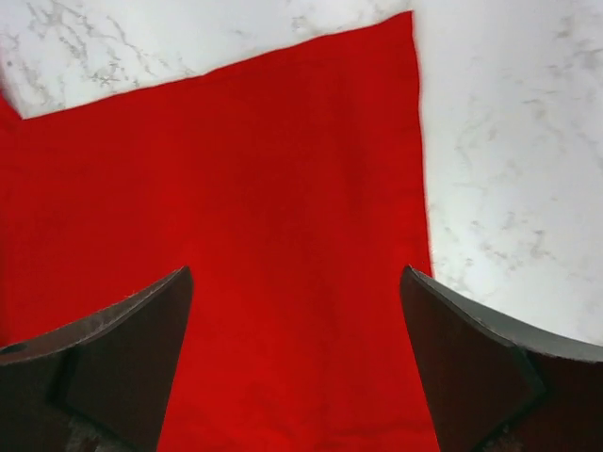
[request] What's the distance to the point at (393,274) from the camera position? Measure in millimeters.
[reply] 330 mm
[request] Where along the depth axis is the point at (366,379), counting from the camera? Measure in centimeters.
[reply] 34.1 cm
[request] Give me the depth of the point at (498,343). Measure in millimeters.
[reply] 77 mm
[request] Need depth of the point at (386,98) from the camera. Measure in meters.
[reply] 0.311 m
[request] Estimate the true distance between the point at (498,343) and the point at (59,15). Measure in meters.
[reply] 0.426 m
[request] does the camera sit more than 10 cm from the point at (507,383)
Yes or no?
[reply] no
